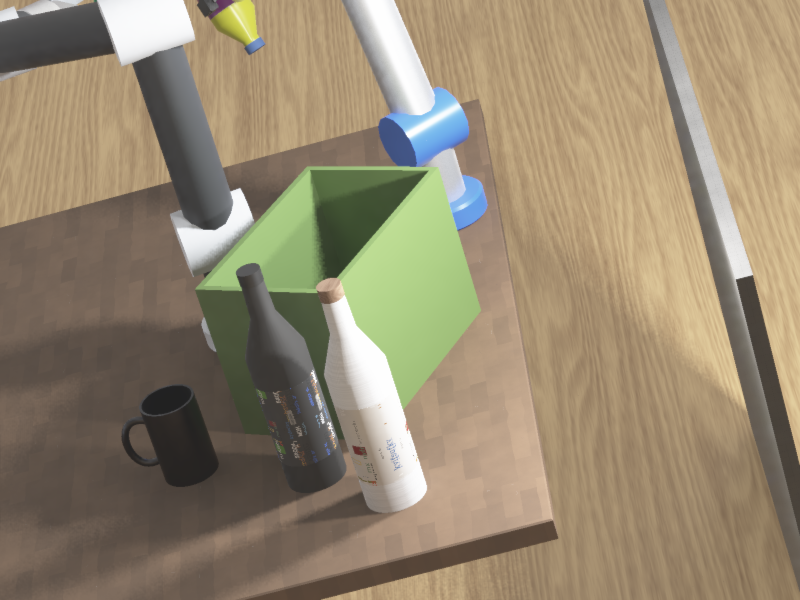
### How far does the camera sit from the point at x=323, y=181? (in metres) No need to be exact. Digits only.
4.1

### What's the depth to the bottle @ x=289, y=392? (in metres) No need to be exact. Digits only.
3.7

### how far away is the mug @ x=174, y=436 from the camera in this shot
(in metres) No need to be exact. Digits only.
3.8

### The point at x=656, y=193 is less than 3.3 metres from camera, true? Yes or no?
No

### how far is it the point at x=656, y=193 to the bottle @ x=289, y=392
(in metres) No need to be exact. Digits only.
2.1

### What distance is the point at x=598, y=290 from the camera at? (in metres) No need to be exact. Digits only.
5.4

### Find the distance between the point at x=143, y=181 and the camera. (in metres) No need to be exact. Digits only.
6.3

